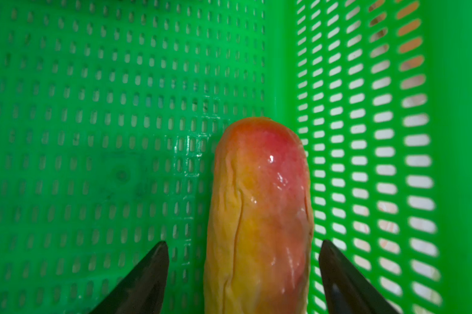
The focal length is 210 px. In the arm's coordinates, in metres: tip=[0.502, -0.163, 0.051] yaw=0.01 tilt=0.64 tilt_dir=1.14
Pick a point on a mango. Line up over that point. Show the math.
Mango: pixel (262, 216)
Where the gripper would land: (246, 253)
Gap right in the image ≈ 0.004 m
Gap up in the image ≈ 0.017 m
Image right, in the arm's axes = (cos(yaw), sin(yaw)) = (cos(0.01), sin(0.01)) = (1.000, 0.010)
Image up, in the arm's axes = (-sin(yaw), cos(yaw)) = (-0.010, 1.000)
Move = gap right × image right + gap up × image up = 0.004 × (1.000, 0.010) + 0.017 × (-0.010, 1.000) = (0.004, 0.017) m
Goal = tip + move = (0.502, -0.163) + (0.004, 0.017) = (0.506, -0.146) m
Distance to move = √(0.004² + 0.017²) = 0.017 m
Lined up already (within 0.02 m)? 0.017 < 0.02, so yes
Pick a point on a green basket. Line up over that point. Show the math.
Green basket: pixel (107, 85)
Where the gripper would land: (246, 253)
Gap right in the image ≈ -0.072 m
Gap up in the image ≈ 0.081 m
Image right, in the arm's axes = (cos(yaw), sin(yaw)) = (cos(0.01), sin(0.01)) = (1.000, 0.010)
Image up, in the arm's axes = (-sin(yaw), cos(yaw)) = (-0.010, 1.000)
Move = gap right × image right + gap up × image up = -0.072 × (1.000, 0.010) + 0.081 × (-0.010, 1.000) = (-0.073, 0.080) m
Goal = tip + move = (0.502, -0.163) + (-0.073, 0.080) = (0.429, -0.083) m
Distance to move = √((-0.073)² + 0.080²) = 0.108 m
Lined up already (within 0.02 m)? 0.108 ≥ 0.02, so no
